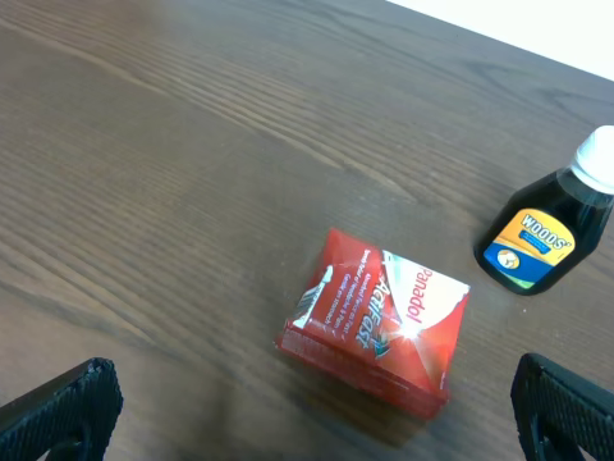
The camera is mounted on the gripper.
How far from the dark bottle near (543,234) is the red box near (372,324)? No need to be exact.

5 inches

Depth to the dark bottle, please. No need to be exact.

9 inches

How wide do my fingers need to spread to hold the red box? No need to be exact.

3 inches

